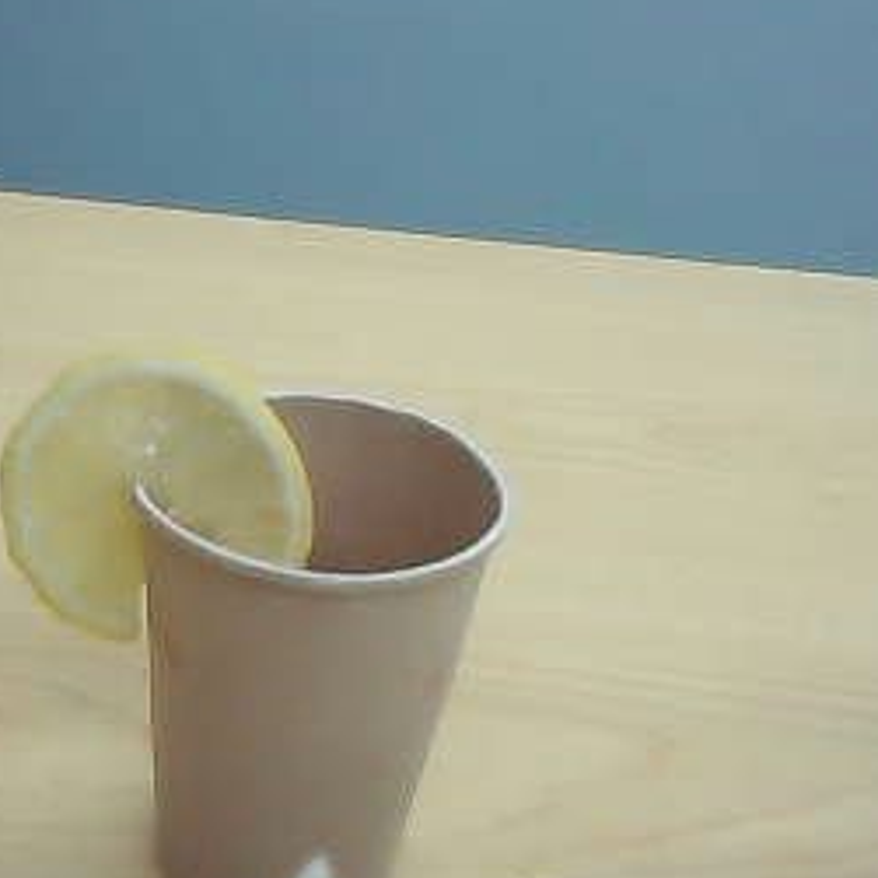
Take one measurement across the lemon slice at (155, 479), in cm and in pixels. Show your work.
True size ≈ 5.7 cm
Endpoints: (7, 546), (281, 423)
Size in the image = √((281 − 7)² + (546 − 423)²) = 300 px
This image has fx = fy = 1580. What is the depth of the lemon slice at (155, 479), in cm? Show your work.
Depth = focal length × true size / size in the image = 1580 × 5.7 / 300 = 30.0 cm
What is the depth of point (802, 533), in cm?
51.6
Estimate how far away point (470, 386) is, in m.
0.59
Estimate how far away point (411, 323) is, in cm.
63.5
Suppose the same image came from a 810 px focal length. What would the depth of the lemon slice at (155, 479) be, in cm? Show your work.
Depth = focal length × true size / size in the image = 810 × 5.7 / 300 = 15.4 cm
